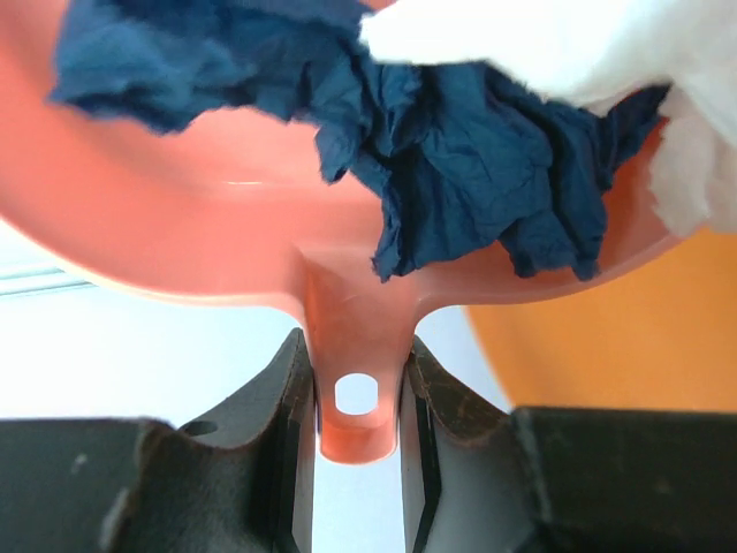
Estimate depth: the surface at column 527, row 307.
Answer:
168 mm
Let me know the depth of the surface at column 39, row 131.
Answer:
88 mm
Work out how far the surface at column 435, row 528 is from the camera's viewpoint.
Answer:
70 mm
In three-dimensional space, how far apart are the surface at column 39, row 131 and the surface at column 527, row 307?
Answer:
153 mm
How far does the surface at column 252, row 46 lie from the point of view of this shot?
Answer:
68 mm
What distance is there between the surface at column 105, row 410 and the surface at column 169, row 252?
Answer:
458 mm
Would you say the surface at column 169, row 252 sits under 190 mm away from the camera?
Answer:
yes
